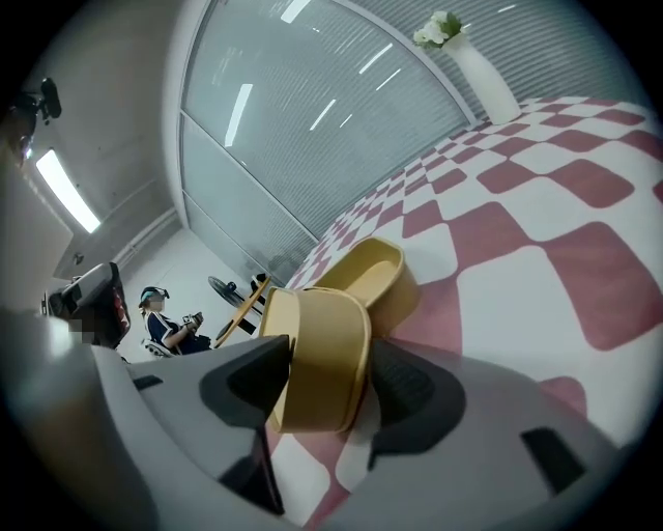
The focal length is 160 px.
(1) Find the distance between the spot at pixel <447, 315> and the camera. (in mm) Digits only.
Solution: 97
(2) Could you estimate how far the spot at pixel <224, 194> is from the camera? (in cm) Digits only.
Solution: 120.6
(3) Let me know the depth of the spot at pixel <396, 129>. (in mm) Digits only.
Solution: 494
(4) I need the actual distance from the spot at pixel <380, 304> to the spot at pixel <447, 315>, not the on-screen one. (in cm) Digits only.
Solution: 5.1
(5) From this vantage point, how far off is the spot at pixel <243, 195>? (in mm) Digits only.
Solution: 1115
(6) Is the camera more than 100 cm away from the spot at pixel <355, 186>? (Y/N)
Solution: N
